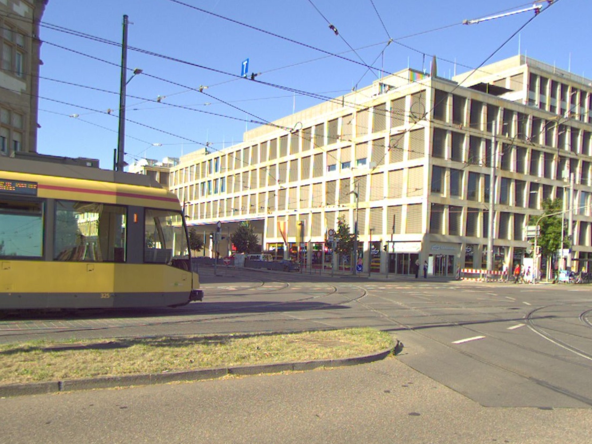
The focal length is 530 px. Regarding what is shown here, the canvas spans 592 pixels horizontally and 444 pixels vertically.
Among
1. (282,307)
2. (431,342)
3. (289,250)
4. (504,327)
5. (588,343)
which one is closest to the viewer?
(431,342)

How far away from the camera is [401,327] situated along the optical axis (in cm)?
1150

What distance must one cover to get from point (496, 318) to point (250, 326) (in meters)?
7.11

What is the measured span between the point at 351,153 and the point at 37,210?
55218 mm

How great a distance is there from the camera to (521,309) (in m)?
17.4

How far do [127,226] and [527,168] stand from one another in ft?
199

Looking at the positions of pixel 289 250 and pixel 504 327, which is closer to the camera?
pixel 504 327

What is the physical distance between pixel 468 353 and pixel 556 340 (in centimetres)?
301

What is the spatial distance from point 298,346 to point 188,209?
6147 mm

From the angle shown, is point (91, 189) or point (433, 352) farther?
point (91, 189)

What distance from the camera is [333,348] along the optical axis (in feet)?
25.6

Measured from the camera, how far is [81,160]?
454 inches

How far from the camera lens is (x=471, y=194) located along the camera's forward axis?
59385 mm

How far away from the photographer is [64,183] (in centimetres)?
1099

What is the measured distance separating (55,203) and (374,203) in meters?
50.1

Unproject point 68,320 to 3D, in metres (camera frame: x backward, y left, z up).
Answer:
(-10.12, 4.60, -1.91)

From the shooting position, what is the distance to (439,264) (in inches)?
2604

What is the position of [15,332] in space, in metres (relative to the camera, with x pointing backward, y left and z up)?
(-8.44, 4.76, -1.80)

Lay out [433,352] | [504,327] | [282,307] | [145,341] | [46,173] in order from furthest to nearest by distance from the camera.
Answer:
[282,307]
[504,327]
[46,173]
[433,352]
[145,341]

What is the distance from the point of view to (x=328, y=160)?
6790cm

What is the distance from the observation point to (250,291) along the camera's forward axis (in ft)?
65.5

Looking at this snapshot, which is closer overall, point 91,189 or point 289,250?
point 91,189

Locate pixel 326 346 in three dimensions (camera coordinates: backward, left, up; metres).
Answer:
(-7.99, -0.46, -1.82)
